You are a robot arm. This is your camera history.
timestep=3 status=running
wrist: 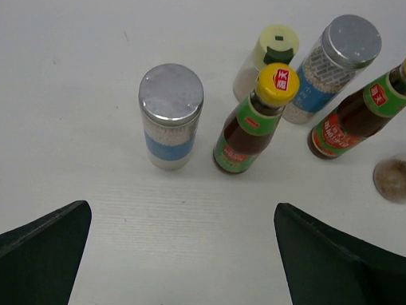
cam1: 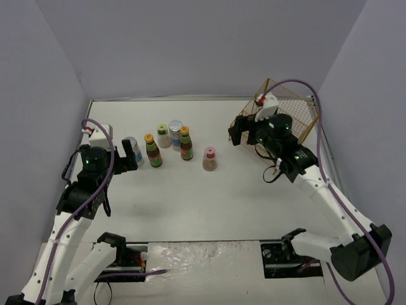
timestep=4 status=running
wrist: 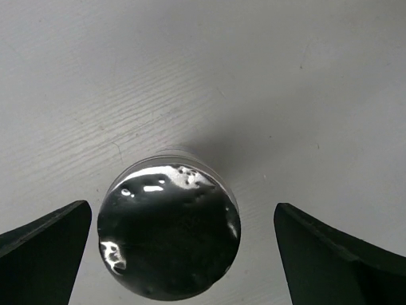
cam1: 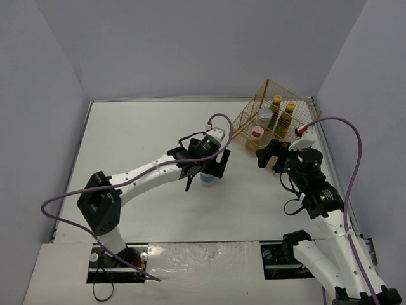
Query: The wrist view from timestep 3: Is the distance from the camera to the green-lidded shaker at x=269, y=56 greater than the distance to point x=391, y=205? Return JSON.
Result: {"estimate": false}
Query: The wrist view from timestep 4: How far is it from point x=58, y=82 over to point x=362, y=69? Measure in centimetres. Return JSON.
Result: {"estimate_cm": 25.2}
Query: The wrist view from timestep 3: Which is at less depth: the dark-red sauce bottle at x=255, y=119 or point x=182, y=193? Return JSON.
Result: {"estimate": "dark-red sauce bottle at x=255, y=119"}
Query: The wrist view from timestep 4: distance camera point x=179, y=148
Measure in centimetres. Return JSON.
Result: {"estimate_cm": 26.2}
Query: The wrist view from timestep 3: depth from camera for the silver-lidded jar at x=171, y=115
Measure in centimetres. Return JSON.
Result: {"estimate_cm": 26.4}
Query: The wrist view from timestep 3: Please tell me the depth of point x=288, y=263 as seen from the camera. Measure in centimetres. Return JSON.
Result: {"estimate_cm": 12.6}
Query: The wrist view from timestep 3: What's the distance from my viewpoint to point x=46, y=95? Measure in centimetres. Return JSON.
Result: {"estimate_cm": 41.6}
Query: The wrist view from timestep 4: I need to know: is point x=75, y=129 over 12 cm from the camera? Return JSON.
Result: {"estimate": true}
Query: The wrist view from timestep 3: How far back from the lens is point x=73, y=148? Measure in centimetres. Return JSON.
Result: {"estimate_cm": 39.6}
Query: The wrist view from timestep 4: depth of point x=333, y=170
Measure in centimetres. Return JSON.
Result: {"estimate_cm": 27.3}
